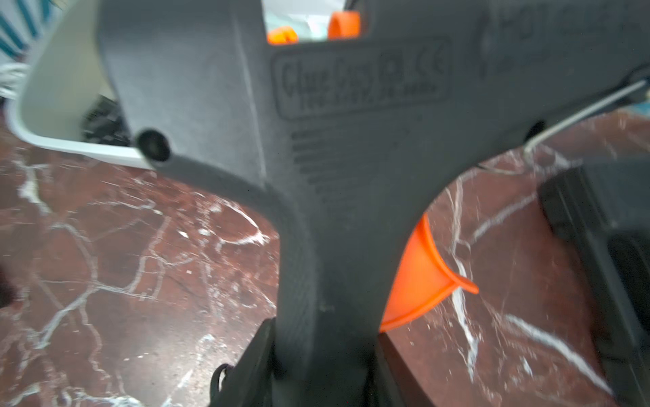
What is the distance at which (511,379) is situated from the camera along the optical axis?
0.772 feet

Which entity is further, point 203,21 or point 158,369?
point 158,369

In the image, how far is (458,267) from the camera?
0.27 m

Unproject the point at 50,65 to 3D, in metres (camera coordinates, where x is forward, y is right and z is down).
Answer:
(0.292, -0.345, -0.161)

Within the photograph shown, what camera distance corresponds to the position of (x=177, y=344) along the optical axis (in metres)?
0.26

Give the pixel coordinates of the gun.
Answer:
[351,176]

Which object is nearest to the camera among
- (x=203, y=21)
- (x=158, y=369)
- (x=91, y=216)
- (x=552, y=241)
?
(x=203, y=21)

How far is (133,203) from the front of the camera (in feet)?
1.03

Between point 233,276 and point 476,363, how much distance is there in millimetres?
283

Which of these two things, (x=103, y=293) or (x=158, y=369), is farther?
(x=103, y=293)

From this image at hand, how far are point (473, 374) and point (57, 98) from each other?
0.58m

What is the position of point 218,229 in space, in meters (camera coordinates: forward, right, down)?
(0.298, -0.132, 0.035)

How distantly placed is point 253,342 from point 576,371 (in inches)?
13.69

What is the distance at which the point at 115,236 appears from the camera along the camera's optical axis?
301 millimetres

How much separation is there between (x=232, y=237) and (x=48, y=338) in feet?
0.76

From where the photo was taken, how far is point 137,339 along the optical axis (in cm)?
26.2

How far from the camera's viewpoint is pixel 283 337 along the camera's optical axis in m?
0.06

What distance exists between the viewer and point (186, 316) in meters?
0.27
